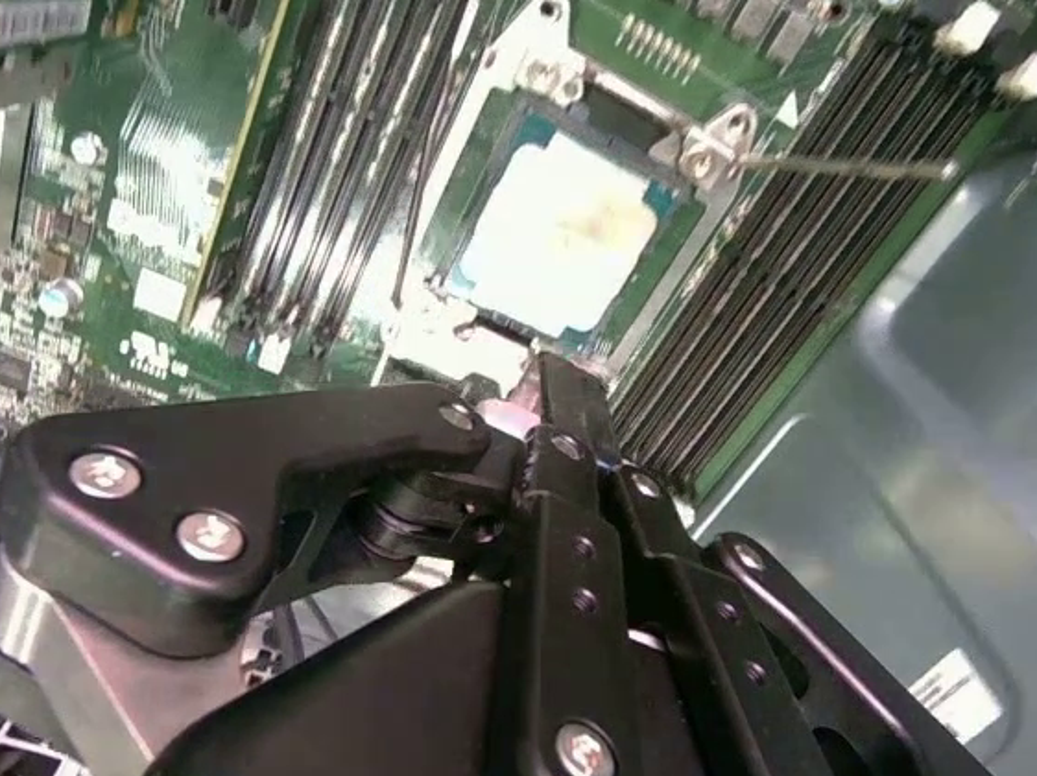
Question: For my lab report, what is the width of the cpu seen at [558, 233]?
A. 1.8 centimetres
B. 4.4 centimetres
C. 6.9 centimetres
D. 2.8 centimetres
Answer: B

